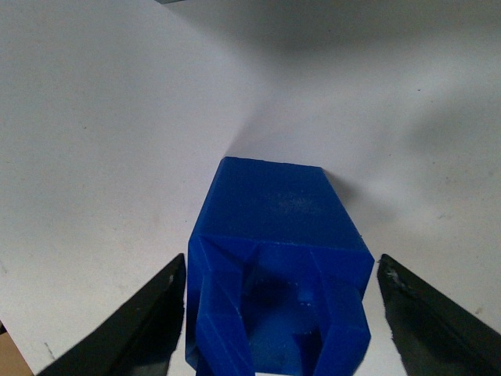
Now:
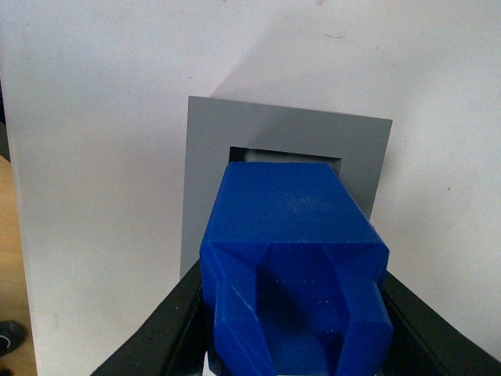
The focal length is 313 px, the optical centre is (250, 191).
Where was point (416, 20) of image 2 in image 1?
out of view
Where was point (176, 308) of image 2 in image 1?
on the gripper
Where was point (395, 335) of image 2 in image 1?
on the gripper
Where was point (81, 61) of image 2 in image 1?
out of view
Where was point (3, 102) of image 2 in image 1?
out of view
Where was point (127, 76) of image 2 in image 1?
out of view
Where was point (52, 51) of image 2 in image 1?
out of view
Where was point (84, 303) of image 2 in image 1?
[27, 218]
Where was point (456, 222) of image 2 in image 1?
out of view
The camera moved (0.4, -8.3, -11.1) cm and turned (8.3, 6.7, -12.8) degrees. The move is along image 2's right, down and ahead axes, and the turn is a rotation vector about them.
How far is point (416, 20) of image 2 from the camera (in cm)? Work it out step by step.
In image 1: out of view, so can't triangulate
Depth by eye ≈ 20.6 cm
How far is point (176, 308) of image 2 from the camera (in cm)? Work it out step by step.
In image 1: it moves with the camera, so can't triangulate
Depth by eye ≈ 7.2 cm
